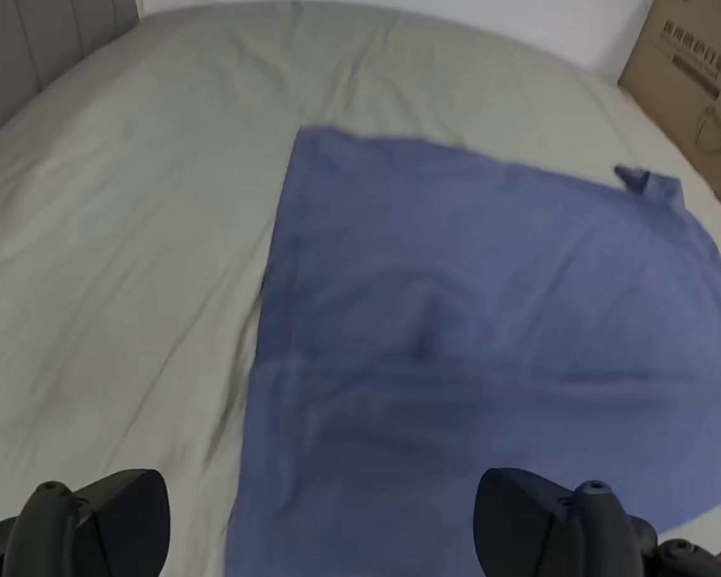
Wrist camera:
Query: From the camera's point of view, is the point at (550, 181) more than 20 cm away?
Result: yep
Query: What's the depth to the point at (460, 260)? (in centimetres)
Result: 26.5 cm
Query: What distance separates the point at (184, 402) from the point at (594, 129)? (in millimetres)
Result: 704 mm
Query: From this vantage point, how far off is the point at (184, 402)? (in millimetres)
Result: 178 mm
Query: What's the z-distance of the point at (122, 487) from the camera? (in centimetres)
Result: 6.7 cm
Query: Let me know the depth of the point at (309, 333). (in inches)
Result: 8.4 in
